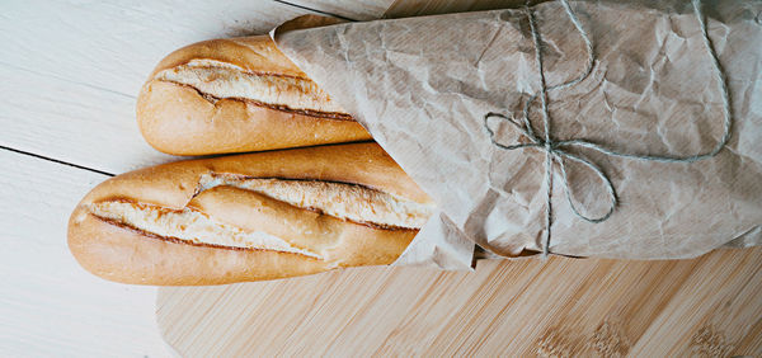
Any idea how wide the baguette at (249, 217) is? about 68 mm
From the camera, how far is the baguette at (249, 217)? about 372 mm
